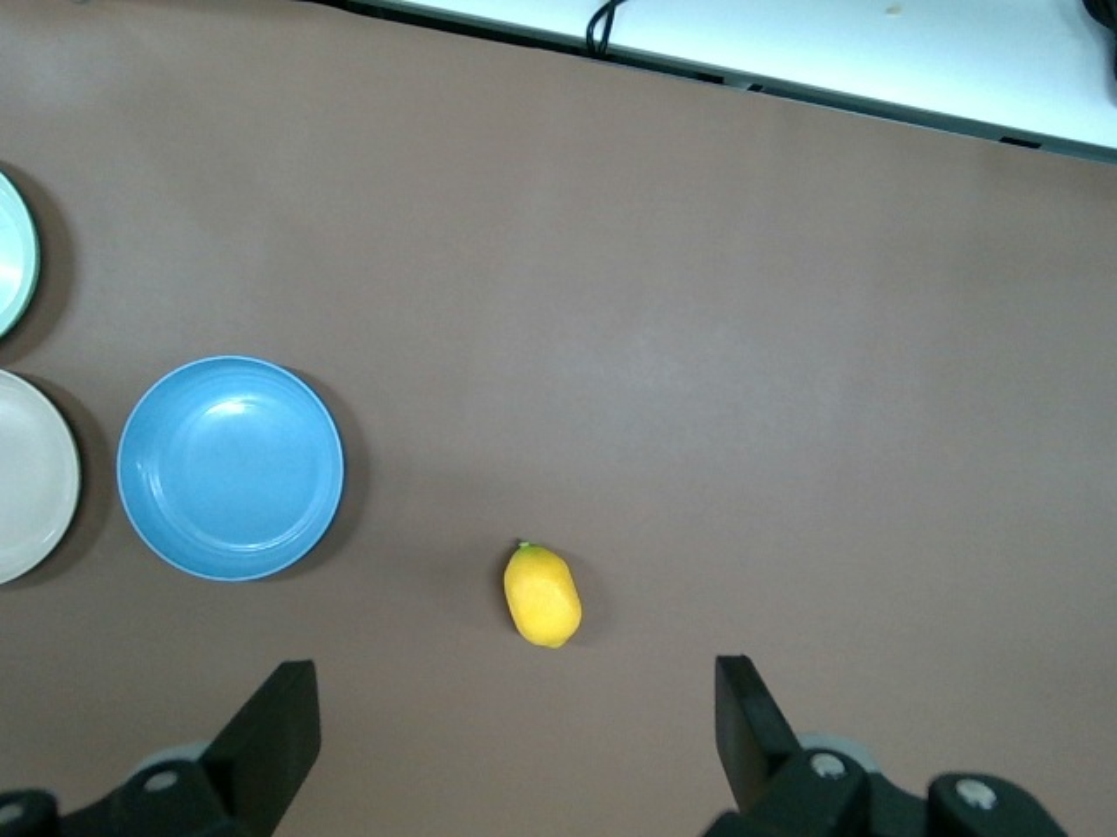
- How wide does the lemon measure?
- Around 6.2 cm
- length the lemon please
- Around 9.4 cm
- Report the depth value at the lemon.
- Around 55.6 cm
